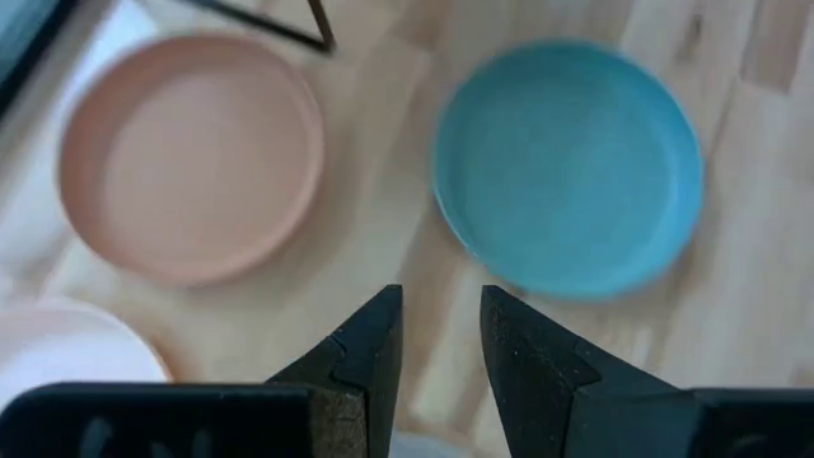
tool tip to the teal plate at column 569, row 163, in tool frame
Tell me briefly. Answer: 10.6 centimeters to the right, 0.0 centimeters up and 20.5 centimeters forward.
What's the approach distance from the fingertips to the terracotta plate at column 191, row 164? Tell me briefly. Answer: Approx. 20.3 centimeters.
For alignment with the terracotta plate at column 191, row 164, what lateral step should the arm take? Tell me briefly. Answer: Around 17.1 centimeters to the left.
